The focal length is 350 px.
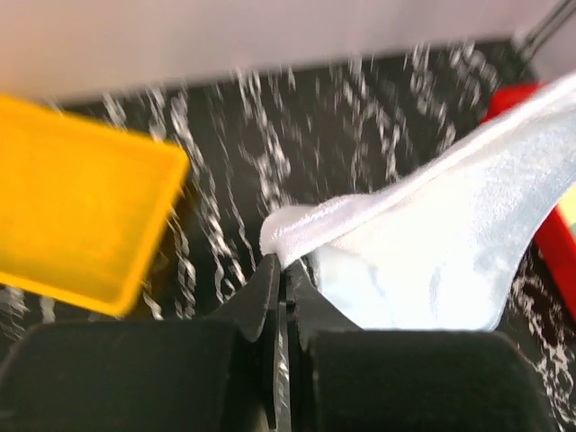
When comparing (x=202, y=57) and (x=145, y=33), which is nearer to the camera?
(x=145, y=33)

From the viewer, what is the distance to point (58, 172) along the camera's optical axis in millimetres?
547

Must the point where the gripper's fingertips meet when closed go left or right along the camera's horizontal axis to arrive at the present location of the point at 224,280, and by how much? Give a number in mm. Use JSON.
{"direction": "left", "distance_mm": 94}

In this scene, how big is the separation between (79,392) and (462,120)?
0.753 meters

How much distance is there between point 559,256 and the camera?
0.547 m

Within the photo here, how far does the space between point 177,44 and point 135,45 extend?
63 mm

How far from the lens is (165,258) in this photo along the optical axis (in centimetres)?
52.3

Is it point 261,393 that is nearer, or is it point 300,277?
point 261,393

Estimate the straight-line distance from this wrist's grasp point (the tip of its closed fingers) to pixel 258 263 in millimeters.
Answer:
392

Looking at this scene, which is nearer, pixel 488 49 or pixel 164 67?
pixel 164 67

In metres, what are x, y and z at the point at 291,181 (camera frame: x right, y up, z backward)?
(0.003, 0.063, -0.586)

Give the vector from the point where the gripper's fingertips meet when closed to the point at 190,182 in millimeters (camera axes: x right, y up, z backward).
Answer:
(-158, 79, -418)

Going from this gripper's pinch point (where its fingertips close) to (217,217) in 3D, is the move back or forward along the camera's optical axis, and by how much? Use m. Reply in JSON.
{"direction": "forward", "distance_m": 0.403}

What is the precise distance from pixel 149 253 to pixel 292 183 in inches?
9.77

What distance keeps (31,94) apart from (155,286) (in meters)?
0.381

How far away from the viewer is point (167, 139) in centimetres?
58.8

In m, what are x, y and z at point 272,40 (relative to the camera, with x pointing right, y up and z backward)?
(-0.029, 0.305, -0.594)

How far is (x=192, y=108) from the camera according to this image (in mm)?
613

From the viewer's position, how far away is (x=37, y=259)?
50.0cm

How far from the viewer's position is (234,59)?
61.3cm

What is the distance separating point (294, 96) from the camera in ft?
2.112

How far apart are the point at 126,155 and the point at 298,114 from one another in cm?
29.8

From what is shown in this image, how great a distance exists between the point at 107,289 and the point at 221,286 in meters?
0.161

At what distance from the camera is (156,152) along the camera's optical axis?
0.519 m

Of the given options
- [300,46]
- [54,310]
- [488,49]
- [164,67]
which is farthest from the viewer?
[488,49]

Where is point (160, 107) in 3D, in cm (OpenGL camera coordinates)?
(-22.4, 19.5, -60.8)

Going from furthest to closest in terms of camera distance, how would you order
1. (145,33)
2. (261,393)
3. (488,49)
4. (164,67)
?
(488,49) > (164,67) > (145,33) > (261,393)
